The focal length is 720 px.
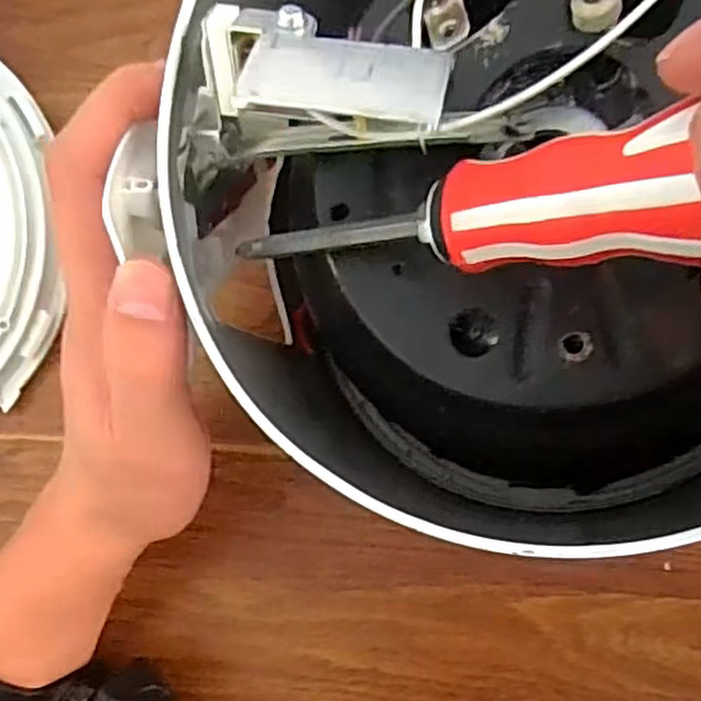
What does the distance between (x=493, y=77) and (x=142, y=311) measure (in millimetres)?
115

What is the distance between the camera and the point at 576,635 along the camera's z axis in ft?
0.97

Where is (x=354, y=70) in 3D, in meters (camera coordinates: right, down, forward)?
(0.001, -0.061, 0.182)

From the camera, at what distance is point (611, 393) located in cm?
19.2

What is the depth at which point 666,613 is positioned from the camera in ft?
0.96

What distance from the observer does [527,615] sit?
301 mm

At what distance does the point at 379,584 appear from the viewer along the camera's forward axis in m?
0.31

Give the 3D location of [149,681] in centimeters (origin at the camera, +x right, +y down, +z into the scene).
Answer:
(-8.7, 14.4, 28.7)

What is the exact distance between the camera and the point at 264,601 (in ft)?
1.04

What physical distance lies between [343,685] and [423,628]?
1.78 inches

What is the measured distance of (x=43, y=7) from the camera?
40.8 centimetres

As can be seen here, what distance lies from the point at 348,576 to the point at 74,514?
0.416 feet

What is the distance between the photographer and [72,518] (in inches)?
9.89

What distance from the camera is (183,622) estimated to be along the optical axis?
0.32 m

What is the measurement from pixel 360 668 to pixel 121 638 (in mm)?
115

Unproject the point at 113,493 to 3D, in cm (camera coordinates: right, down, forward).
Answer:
(-7.9, 5.0, 23.5)
